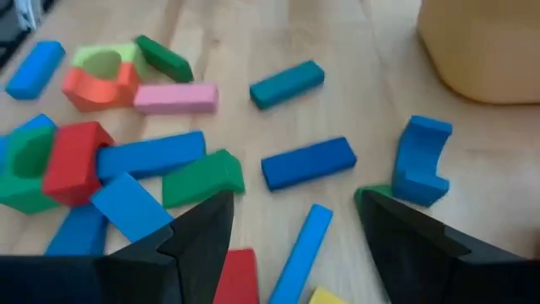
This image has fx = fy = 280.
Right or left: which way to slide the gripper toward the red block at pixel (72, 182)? left
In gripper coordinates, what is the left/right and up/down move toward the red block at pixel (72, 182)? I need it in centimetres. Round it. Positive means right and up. [-15, -3]
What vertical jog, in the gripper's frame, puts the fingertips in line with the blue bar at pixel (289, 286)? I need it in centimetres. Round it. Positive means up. -7
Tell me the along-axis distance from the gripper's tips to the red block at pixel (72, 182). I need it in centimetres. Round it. 8
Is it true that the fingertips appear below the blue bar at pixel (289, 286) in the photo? no
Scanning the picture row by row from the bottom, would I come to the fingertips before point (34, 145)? yes
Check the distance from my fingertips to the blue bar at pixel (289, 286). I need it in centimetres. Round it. 8
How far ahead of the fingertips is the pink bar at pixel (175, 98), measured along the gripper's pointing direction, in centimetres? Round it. 16
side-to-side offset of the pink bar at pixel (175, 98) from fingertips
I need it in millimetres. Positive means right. -101
